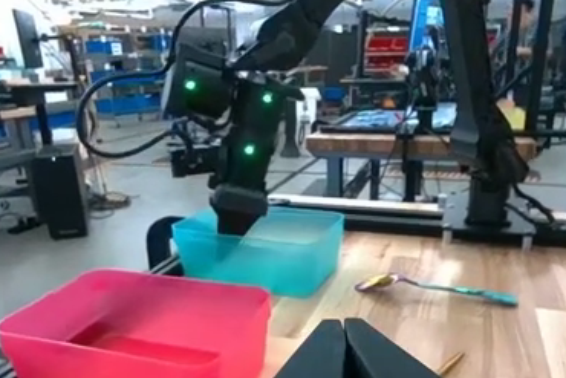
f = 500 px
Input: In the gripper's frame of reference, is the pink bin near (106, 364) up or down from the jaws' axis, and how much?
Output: Down 137 mm
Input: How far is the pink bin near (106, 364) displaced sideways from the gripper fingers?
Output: Left 150 mm
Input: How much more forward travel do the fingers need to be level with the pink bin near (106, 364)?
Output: 207 mm
